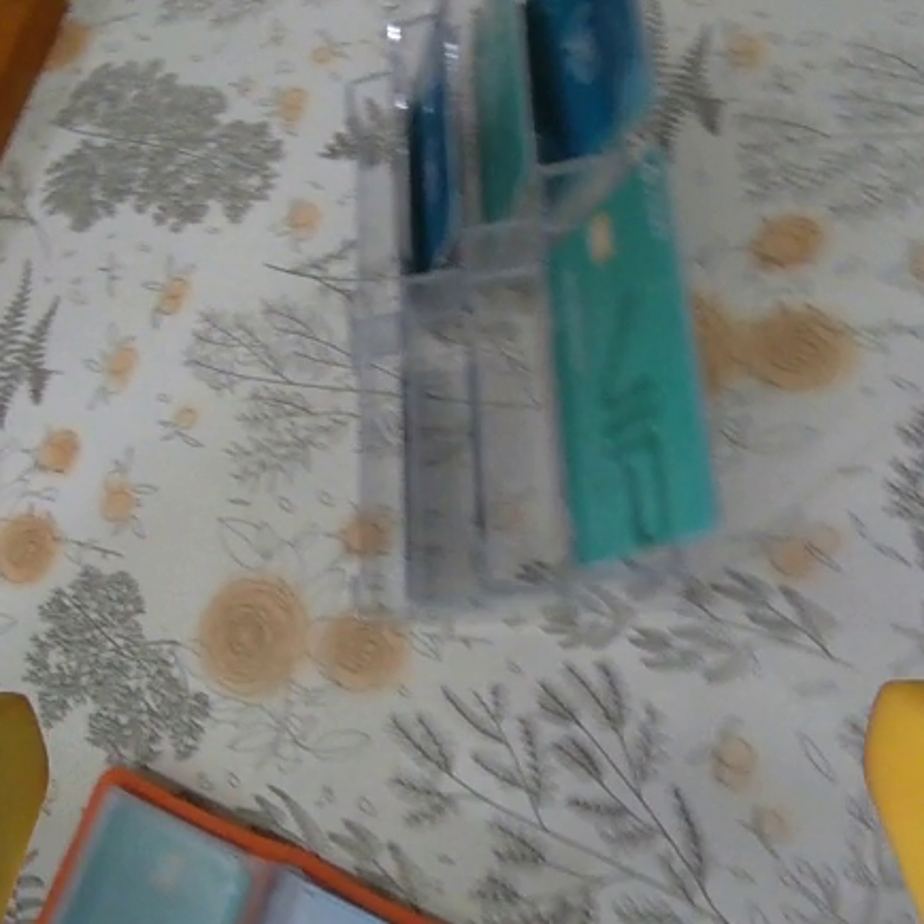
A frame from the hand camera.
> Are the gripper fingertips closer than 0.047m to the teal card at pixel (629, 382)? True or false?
false
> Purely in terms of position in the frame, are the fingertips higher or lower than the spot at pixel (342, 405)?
lower
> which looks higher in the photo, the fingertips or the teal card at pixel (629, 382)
the teal card at pixel (629, 382)
